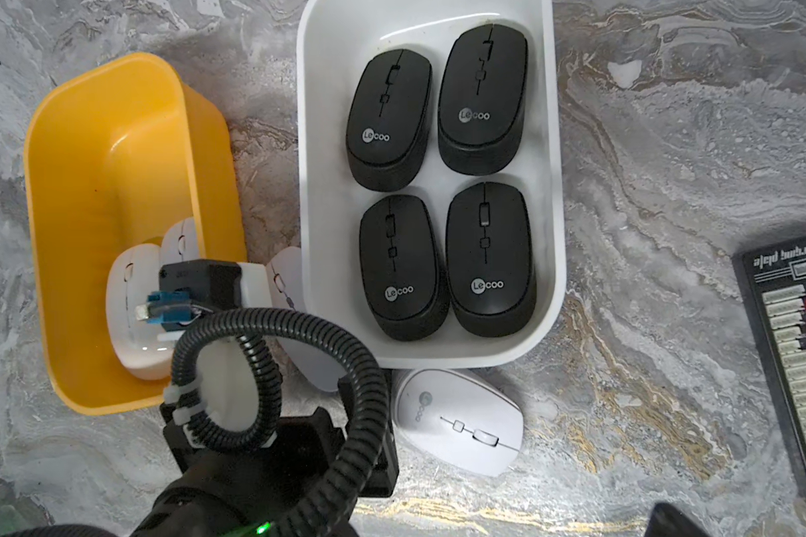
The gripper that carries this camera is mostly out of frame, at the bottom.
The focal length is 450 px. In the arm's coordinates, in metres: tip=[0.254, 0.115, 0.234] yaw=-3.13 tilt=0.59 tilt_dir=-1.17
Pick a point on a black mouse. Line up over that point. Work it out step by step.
Black mouse: at (487, 222)
Where the gripper would land: (513, 382)
Gap right in the picture ≈ -0.014 m
Gap up in the picture ≈ 0.101 m
Picture right, in the arm's axes = (cos(yaw), sin(yaw)) = (cos(-3.13), sin(-3.13)) = (-1.000, -0.012)
Picture up, in the arm's axes = (-sin(yaw), cos(yaw)) = (0.012, -1.000)
Move = gap right * picture right + gap up * picture up = -0.014 * (-1.000, -0.012) + 0.101 * (0.012, -1.000) = (0.015, -0.101) m
Goal = tip + move = (0.254, 0.115) + (0.015, -0.101) = (0.269, 0.014) m
Distance to move = sqrt(0.015^2 + (-0.101)^2) = 0.102 m
Lined up before moving (within 0.02 m)? 0.102 >= 0.02, so no
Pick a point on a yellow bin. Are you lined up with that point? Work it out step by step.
Yellow bin: at (129, 160)
Where the gripper would land: (513, 382)
Gap right in the picture ≈ -0.347 m
Gap up in the picture ≈ 0.172 m
Picture right, in the arm's axes = (cos(yaw), sin(yaw)) = (cos(-3.13), sin(-3.13)) = (-1.000, -0.012)
Picture up, in the arm's axes = (-sin(yaw), cos(yaw)) = (0.012, -1.000)
Move = gap right * picture right + gap up * picture up = -0.347 * (-1.000, -0.012) + 0.172 * (0.012, -1.000) = (0.349, -0.168) m
Goal = tip + move = (0.254, 0.115) + (0.349, -0.168) = (0.603, -0.053) m
Distance to move = sqrt(0.349^2 + (-0.168)^2) = 0.387 m
Lined up (within 0.02 m)? 0.387 >= 0.02, so no
